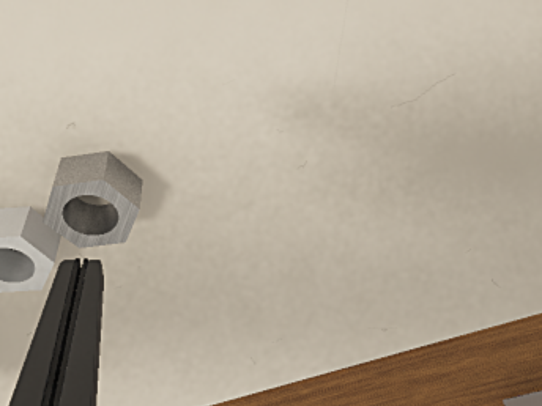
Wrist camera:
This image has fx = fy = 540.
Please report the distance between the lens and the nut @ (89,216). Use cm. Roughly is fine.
21 cm from the camera.
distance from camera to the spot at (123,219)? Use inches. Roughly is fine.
It's 8 in away.
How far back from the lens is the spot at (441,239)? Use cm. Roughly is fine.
I'd estimate 25 cm.
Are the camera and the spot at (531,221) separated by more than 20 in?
Nope.
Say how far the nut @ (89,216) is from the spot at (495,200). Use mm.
It comes to 163 mm.
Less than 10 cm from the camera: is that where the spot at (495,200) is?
Nope.
